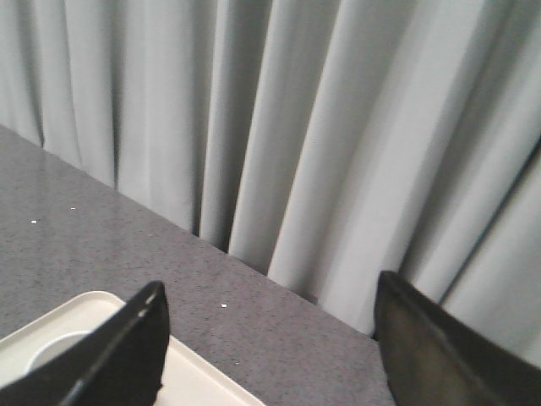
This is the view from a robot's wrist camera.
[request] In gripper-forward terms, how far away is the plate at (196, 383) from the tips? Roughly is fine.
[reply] 28 centimetres.
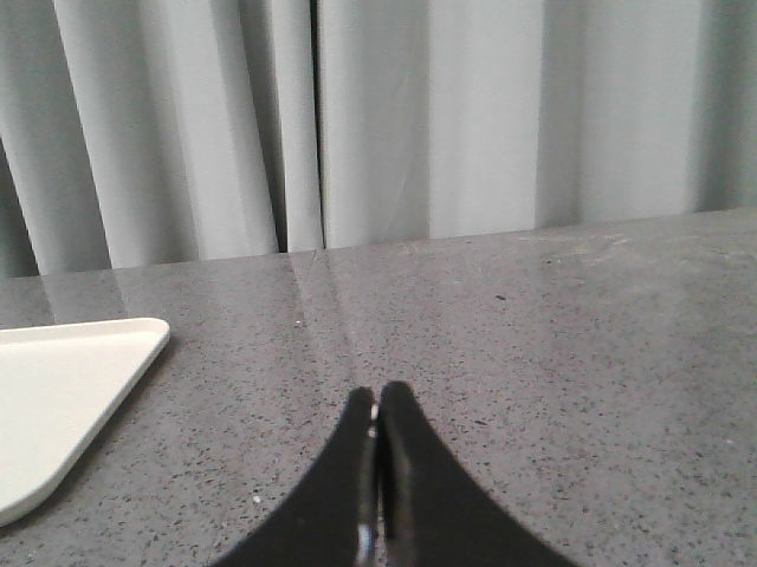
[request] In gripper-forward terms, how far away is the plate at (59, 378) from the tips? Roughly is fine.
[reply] 25 centimetres.
